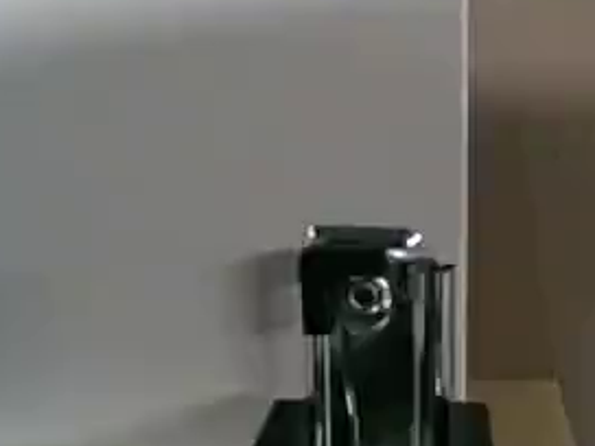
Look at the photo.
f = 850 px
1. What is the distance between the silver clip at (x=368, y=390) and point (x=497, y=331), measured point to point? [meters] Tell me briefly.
Roughly 0.486 metres.
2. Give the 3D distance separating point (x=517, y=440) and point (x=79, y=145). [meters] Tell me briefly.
0.471 metres
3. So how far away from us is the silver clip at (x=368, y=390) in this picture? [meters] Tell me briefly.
Around 0.146 metres.
